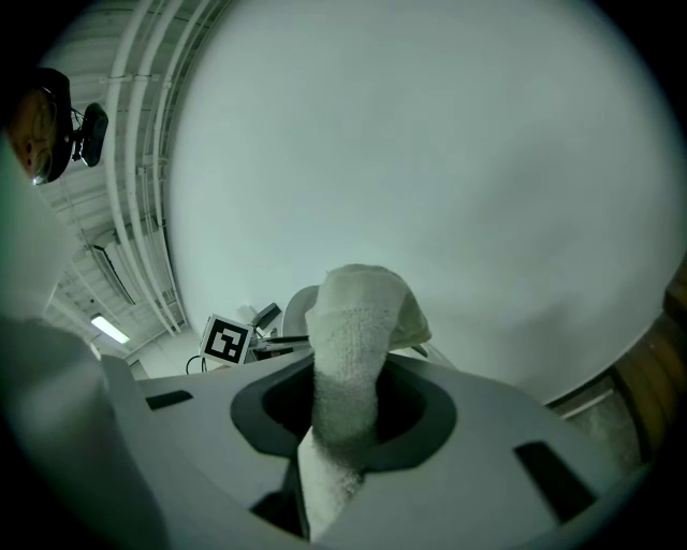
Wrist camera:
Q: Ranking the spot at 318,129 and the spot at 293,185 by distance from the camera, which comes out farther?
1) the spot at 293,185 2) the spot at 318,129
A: 1
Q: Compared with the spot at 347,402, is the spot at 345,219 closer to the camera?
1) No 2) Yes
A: 1
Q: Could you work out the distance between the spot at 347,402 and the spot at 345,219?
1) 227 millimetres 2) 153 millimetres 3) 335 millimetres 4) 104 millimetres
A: 3
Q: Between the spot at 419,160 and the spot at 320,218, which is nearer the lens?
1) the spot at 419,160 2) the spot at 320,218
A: 1
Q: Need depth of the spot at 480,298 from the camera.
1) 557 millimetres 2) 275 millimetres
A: 2
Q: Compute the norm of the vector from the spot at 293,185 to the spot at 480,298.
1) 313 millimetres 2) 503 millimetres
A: 2
